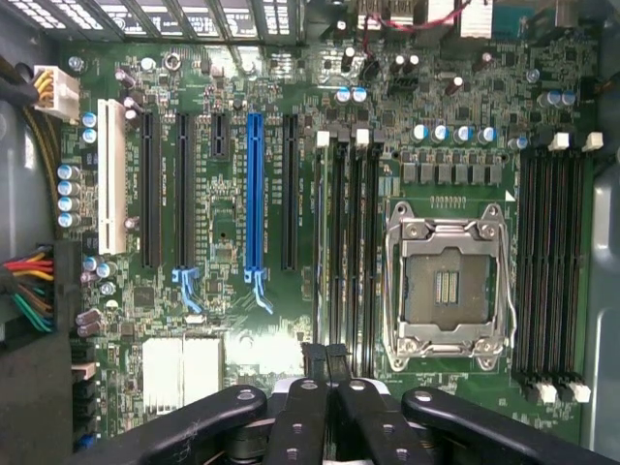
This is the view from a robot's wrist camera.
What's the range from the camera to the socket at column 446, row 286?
Its depth is about 234 millimetres.
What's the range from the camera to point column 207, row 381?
Its depth is about 228 millimetres.
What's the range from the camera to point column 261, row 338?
Its depth is about 235 millimetres.
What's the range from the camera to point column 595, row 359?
Its depth is about 236 millimetres.
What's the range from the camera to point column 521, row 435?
Its depth is about 83 millimetres.
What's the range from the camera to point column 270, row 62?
Its depth is about 227 millimetres.
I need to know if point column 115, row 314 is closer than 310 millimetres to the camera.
Yes.
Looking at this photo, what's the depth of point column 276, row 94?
Maybe 229 millimetres.
